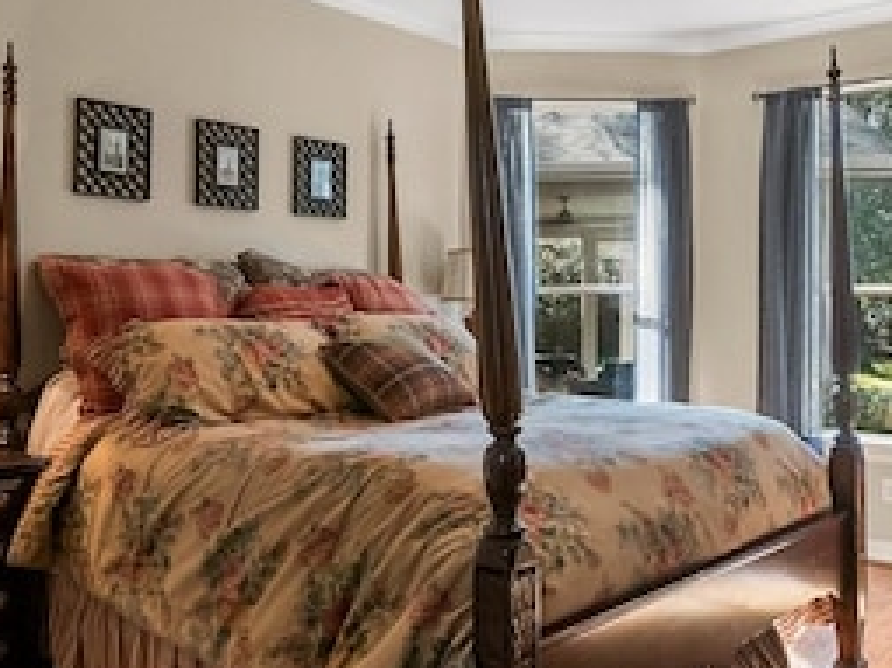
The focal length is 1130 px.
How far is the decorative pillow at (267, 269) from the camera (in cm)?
444.5
